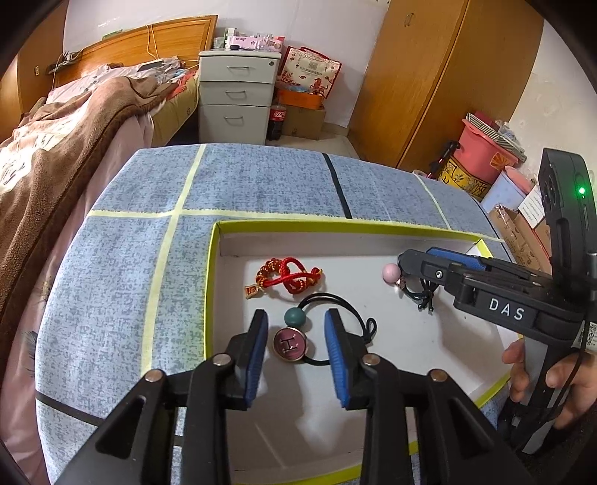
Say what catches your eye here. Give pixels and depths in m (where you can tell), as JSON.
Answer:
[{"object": "red cord bracelet", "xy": [289, 278]}, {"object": "wooden wardrobe", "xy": [440, 82]}, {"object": "teal bead", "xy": [295, 316], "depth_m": 0.132}, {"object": "brown blanket", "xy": [56, 142]}, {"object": "table", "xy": [261, 179], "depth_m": 0.222}, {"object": "pink bead", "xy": [390, 272], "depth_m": 0.167}]

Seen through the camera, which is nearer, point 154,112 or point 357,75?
point 154,112

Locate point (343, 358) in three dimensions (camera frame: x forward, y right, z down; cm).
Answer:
(8.0, 1.8, 3.9)

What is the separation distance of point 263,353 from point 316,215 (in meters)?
0.140

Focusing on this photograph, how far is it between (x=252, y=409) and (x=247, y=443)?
0.069 feet

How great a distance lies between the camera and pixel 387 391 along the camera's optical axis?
59mm

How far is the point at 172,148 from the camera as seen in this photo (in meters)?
0.232

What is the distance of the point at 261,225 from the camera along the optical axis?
146 mm

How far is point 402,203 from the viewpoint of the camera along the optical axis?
9.84 inches

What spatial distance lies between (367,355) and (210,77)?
1.238 metres

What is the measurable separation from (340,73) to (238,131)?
2.806 feet

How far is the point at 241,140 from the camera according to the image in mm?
1146

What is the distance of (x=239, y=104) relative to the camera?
964 millimetres

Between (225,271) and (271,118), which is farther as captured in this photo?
(271,118)

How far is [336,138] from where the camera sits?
1521 millimetres

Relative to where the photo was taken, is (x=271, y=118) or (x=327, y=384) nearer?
(x=327, y=384)

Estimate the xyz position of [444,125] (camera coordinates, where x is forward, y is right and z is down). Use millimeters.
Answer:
(740, 673, -590)

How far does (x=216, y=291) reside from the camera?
0.136 metres
